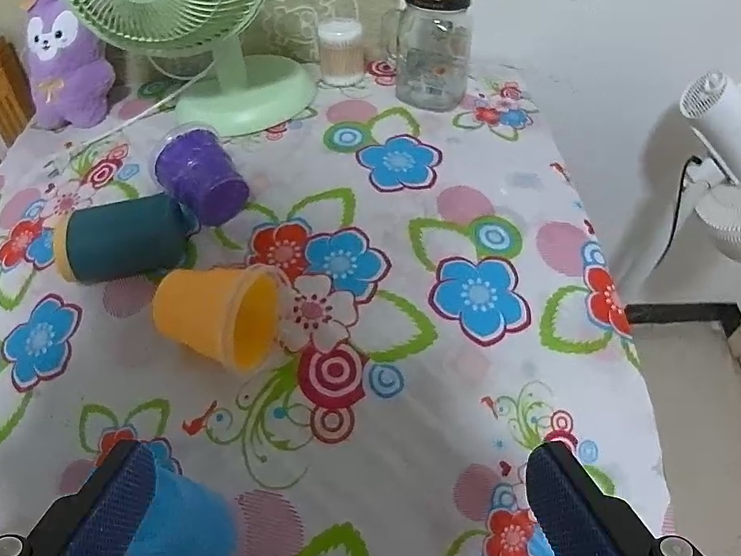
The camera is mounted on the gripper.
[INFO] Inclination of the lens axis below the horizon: 52°
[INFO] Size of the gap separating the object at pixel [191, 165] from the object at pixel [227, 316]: 0.085 m
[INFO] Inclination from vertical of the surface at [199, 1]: 16°
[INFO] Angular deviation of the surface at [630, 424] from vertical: 90°
